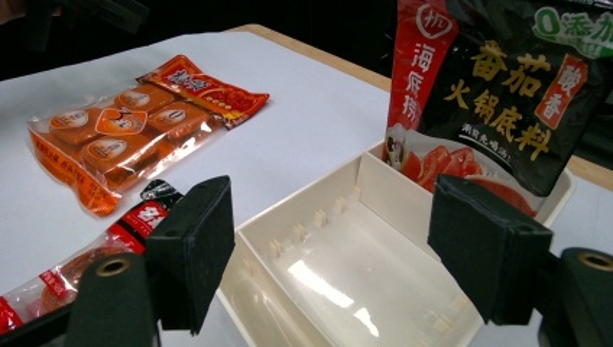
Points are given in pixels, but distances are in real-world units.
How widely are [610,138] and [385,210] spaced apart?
1.901m

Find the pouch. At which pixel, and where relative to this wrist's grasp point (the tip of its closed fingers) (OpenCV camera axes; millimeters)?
[498,94], offset (104, -55, 71)

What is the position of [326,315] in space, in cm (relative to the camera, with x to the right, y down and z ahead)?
(1.5, 10.2, 22.7)

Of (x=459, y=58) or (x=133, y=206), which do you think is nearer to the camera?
(x=459, y=58)

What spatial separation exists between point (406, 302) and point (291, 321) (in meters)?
0.087

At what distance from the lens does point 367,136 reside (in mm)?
392

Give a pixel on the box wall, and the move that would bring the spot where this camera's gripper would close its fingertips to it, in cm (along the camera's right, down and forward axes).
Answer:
(318, 195), offset (0.2, 1.0, 15.4)

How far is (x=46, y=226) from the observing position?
28.2cm

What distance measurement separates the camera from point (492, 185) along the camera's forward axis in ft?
0.650

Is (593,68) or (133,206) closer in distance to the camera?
(593,68)

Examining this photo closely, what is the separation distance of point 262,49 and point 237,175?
33.7cm

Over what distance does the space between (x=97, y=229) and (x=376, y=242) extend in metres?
0.250

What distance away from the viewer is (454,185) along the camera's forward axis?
89 mm

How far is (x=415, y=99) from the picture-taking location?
0.238 metres

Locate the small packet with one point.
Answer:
[94,253]

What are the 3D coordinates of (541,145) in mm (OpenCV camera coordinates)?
(123, -15, 162)

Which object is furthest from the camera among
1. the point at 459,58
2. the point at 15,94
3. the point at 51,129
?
the point at 15,94

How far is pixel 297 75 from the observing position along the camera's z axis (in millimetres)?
505

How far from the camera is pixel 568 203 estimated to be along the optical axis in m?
0.325

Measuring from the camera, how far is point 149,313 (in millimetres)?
52
